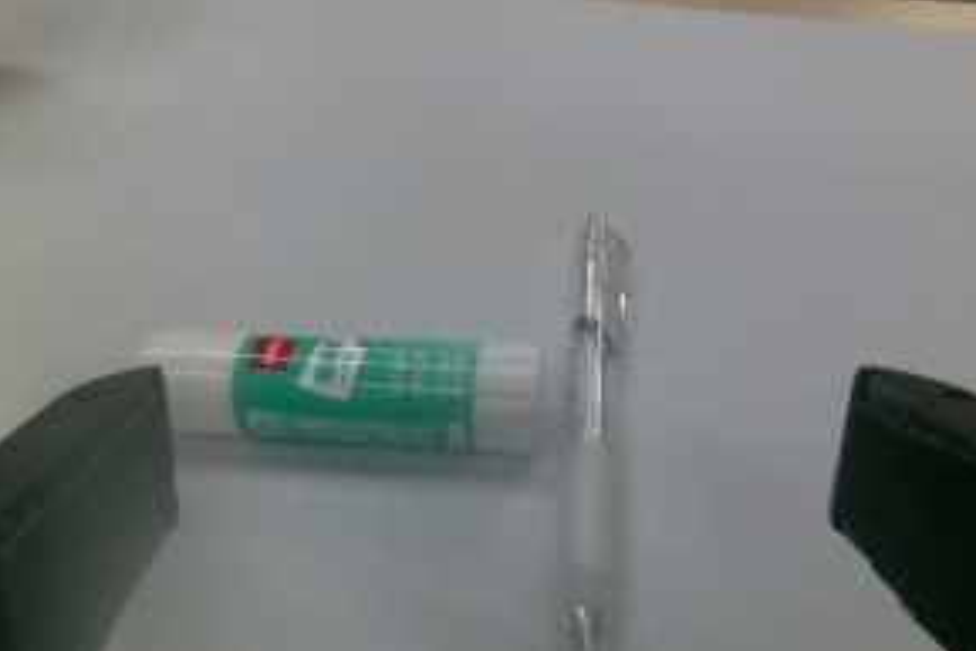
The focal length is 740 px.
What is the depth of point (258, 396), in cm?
17.1
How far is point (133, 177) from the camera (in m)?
0.293
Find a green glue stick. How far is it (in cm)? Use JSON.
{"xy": [403, 392], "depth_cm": 16.4}
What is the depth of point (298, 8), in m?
0.420
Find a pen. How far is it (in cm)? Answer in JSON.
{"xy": [596, 335], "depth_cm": 19.9}
